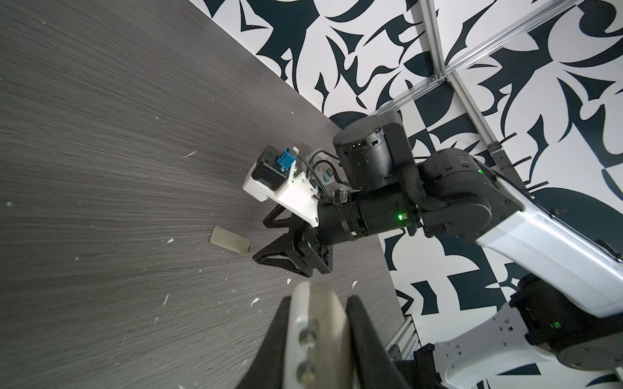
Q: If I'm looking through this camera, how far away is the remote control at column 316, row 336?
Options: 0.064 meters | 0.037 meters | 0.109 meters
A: 0.064 meters
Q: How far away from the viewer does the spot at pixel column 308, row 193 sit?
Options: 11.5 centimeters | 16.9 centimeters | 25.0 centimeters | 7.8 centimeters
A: 25.0 centimeters
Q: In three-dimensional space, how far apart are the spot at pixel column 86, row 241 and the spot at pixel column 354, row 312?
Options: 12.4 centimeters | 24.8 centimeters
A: 24.8 centimeters
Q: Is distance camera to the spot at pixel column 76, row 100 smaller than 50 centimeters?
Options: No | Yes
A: Yes
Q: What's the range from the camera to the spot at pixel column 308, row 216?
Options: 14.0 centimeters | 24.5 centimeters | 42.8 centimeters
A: 24.5 centimeters
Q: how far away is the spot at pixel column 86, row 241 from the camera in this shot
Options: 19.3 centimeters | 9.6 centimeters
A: 19.3 centimeters
